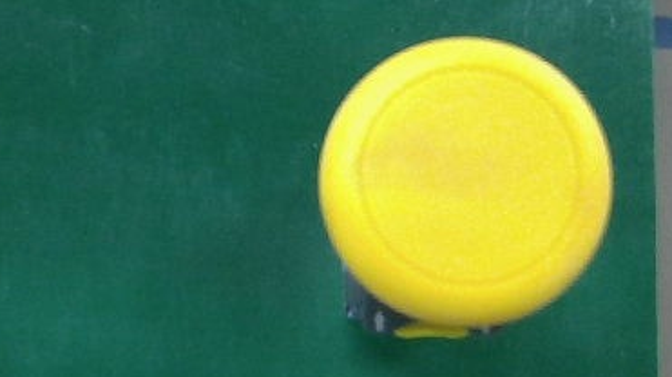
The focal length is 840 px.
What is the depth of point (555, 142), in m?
0.129
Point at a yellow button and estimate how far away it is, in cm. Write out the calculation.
Location: (464, 178)
Opposite edges: (333, 244), (598, 121)
Apparent size = √((598 − 333)² + (244 − 121)²) = 292 px
Physical size ≈ 4.6 cm
Depth = focal length × physical size ÷ apparent size = 840 × 4.6 ÷ 292 = 13.2 cm
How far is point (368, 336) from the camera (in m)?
0.177
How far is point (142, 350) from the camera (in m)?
0.176
